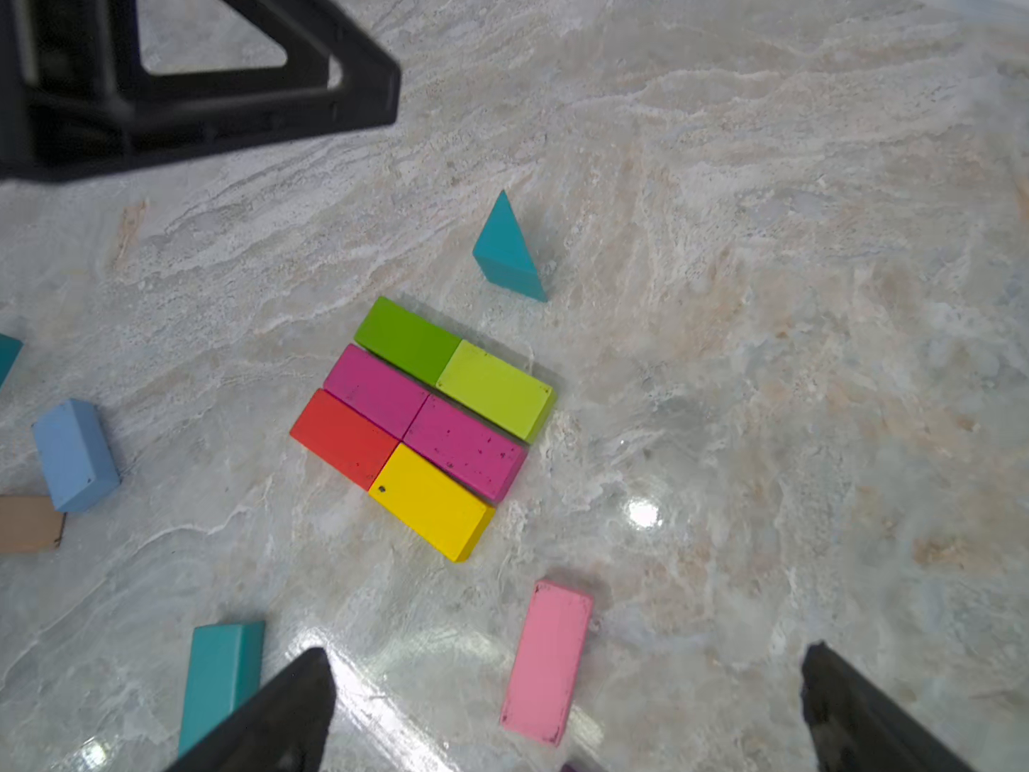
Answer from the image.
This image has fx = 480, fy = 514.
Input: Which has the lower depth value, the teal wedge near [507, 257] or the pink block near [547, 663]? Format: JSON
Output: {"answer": "pink block"}
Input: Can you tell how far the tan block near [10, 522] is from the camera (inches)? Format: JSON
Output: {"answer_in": 10.8}
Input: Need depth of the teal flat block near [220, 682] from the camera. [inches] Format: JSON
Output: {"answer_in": 9.3}
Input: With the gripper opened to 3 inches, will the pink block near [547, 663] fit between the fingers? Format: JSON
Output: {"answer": true}
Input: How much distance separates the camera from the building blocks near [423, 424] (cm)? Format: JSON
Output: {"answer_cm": 26.1}
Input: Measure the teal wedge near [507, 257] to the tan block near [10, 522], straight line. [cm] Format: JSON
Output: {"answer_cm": 32.0}
